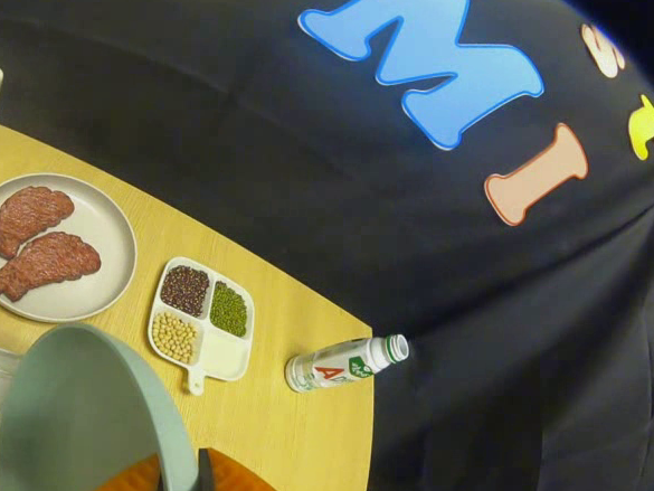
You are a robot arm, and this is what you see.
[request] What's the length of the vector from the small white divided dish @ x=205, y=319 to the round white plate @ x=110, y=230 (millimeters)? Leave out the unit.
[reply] 181
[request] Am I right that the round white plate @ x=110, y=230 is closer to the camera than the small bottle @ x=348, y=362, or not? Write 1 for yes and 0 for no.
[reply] 1
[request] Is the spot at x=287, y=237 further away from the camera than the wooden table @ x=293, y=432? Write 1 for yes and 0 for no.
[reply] 1
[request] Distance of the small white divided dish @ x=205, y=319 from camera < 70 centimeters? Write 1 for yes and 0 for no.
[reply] 1
